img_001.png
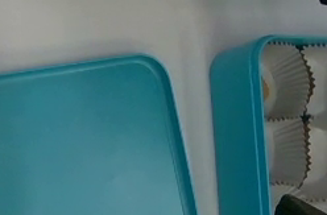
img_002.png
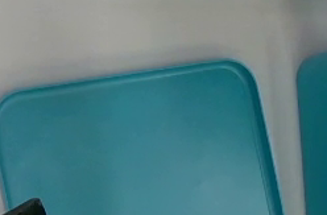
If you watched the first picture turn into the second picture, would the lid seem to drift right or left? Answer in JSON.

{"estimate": "right"}

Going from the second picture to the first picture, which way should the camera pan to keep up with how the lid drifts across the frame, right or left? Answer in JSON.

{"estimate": "left"}

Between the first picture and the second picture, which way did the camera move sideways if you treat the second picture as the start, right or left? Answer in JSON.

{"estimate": "right"}

